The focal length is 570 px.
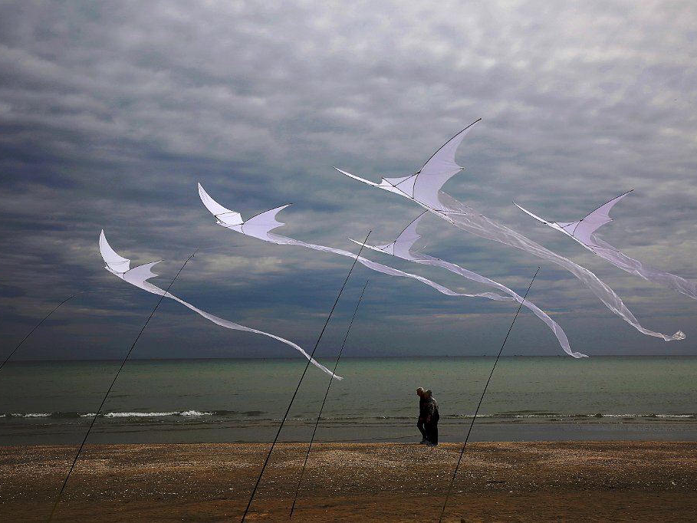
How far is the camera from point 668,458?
13.4m

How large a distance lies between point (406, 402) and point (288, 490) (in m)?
25.8

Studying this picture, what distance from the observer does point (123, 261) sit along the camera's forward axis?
790cm

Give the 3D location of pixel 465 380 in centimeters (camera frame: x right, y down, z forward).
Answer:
(1274, 1295, 6161)

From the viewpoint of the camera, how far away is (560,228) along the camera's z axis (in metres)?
6.12

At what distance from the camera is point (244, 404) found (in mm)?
34947

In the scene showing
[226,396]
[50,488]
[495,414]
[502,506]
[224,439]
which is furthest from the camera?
[226,396]

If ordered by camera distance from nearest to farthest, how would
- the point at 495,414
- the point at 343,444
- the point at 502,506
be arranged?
the point at 502,506 < the point at 343,444 < the point at 495,414

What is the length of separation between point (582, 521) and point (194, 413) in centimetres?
2462

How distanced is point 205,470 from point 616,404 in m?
28.4

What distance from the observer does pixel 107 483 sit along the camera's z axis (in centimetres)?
1104

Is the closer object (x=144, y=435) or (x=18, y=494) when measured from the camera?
(x=18, y=494)

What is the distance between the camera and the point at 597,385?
51421 mm

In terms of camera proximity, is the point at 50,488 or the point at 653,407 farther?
the point at 653,407

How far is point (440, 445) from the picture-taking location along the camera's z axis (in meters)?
15.9

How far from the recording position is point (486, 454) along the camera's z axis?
1408cm

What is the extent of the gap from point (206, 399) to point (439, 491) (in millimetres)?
32185

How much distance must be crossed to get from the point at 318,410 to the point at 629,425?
1479 centimetres

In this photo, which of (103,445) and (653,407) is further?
(653,407)

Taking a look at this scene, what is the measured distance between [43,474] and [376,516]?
8.03 metres

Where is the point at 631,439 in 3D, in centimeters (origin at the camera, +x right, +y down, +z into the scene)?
(926, 581, 1858)

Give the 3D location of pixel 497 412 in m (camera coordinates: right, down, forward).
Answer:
(7.42, 7.56, 28.32)

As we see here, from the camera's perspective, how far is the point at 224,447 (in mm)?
16254
